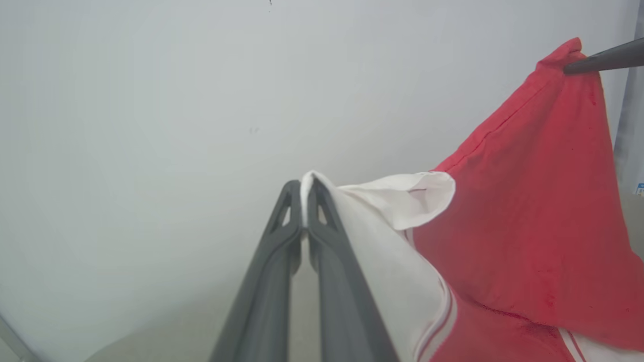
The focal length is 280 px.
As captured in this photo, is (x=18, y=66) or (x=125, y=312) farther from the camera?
(x=125, y=312)

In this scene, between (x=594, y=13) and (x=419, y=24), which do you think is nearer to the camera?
(x=419, y=24)

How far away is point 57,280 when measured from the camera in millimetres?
599

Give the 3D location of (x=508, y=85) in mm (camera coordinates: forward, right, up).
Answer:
(736, 499, 256)

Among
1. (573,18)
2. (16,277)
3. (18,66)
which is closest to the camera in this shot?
(18,66)

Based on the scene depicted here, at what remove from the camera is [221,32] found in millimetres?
522

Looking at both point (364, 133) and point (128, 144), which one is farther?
point (364, 133)

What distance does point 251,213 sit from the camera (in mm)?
667

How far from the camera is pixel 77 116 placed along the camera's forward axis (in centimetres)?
50.3

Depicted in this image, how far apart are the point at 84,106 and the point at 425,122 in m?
0.739

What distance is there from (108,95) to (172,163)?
170 millimetres

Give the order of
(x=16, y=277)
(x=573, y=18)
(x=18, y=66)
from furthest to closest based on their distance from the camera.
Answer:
1. (x=573, y=18)
2. (x=16, y=277)
3. (x=18, y=66)

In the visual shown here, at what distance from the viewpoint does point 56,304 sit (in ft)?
2.028

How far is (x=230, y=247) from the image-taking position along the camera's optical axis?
2.245ft

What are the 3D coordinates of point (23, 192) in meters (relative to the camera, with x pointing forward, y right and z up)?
(0.520, -0.586, -0.024)

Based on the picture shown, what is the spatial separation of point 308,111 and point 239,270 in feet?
1.401

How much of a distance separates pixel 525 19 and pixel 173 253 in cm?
105.0

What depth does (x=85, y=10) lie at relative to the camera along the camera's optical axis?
44.8cm

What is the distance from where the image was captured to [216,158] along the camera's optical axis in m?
0.600

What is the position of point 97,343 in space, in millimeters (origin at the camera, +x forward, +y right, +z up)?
(678, -554, -403)

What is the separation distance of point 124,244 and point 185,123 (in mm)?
308

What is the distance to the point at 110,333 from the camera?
2.231ft

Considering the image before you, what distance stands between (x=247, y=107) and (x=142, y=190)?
283mm
